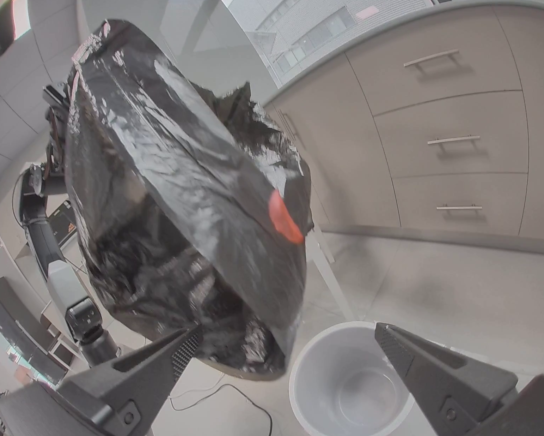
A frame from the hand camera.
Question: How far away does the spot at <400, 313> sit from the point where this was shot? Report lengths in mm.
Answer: It's about 464 millimetres away.

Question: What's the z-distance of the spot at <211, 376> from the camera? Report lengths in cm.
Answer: Roughly 58.9 centimetres from the viewpoint.

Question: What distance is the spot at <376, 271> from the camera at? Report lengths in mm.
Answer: Somewhere near 665 millimetres.

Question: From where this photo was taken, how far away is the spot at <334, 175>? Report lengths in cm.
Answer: Maybe 75.0 centimetres.

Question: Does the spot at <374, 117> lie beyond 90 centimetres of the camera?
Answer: No

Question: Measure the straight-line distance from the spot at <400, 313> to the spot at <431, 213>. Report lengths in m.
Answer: The distance is about 0.367 metres.

